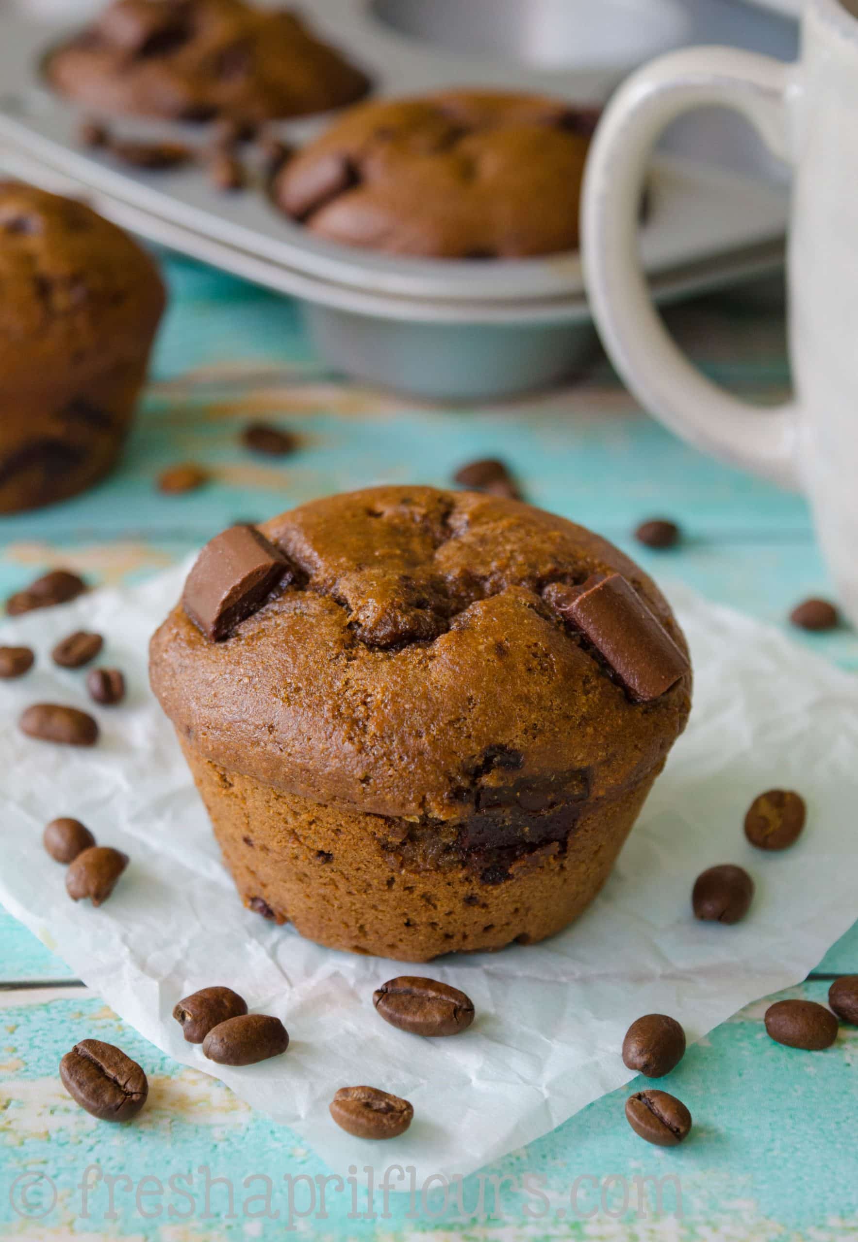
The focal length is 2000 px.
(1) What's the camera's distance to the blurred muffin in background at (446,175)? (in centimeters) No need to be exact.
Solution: 43 cm or so.
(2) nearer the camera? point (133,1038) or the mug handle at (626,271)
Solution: Point (133,1038).
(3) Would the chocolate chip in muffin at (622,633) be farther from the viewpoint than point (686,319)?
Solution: no
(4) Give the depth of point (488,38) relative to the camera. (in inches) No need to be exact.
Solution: It's roughly 22 in from the lens.
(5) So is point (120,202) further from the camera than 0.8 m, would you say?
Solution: no
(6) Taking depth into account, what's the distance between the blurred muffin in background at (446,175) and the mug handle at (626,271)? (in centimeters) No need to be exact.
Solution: They're about 9 cm apart.
